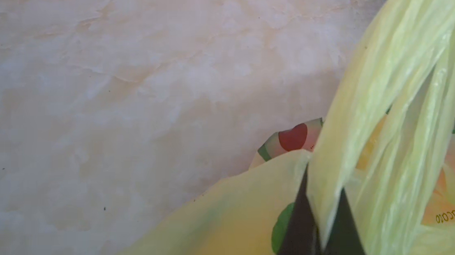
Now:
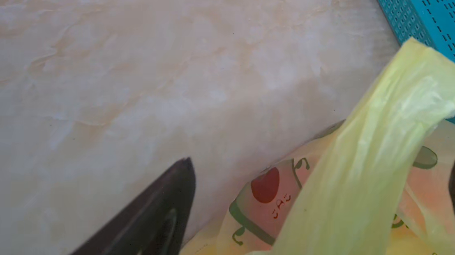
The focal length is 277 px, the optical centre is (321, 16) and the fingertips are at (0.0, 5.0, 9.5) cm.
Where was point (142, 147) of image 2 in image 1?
[169, 106]
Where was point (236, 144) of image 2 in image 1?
[256, 115]
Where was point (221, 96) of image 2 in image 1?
[245, 71]
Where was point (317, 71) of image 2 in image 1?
[335, 58]
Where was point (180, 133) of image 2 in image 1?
[205, 98]
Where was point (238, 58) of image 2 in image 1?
[262, 39]
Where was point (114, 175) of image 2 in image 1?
[141, 128]
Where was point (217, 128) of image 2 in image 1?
[239, 98]
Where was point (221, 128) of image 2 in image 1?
[243, 98]
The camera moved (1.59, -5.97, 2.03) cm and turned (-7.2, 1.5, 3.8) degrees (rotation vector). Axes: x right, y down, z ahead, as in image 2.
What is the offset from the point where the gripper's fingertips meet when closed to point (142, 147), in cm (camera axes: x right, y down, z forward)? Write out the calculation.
In image 1: (169, 106)
Lens distortion: small
Corrected for the turn = (169, 106) rotated by (7.2, -1.5, -3.8) degrees = (170, 80)
Disparity in y = 80 − 147 = -67 px
Pixels from centre = 80 − 16 = 64 px
Depth = (focal length × move down − pixels from centre × move ahead) / disparity = (277 × (-5.97) − 64 × 2.03) / (-67) = (-1653.69 − 129.92) / (-67) = -1783.61 / (-67) = 26.6 cm
Right of the camera ≈ -17.2 cm
Down from the camera ≈ 11.9 cm
From the fingertips = (right, down, depth) − fingertips = (-17.2, 11.9, 26.6) − (0.0, 5.0, 9.5) = (-17.2, 6.9, 17.1) cm
Is that point where the fingertips would close? no
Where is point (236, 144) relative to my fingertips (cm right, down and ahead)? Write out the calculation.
In image 1: (256, 115)
Lens distortion: small
Corrected for the turn = (256, 115) rotated by (7.2, -1.5, -3.8) degrees = (256, 82)
Disparity in y = 82 − 144 = -62 px
Pixels from centre = 82 − 16 = 66 px
Depth = (focal length × move down − pixels from centre × move ahead) / disparity = (277 × (-5.97) − 66 × 2.03) / (-62) = (-1653.69 − 133.98) / (-62) = -1787.67 / (-62) = 28.8 cm
Right of the camera ≈ -8.8 cm
Down from the camera ≈ 12.5 cm
From the fingertips = (right, down, depth) − fingertips = (-8.8, 12.5, 28.8) − (0.0, 5.0, 9.5) = (-8.8, 7.5, 19.3) cm
Is that point where the fingertips would close? no
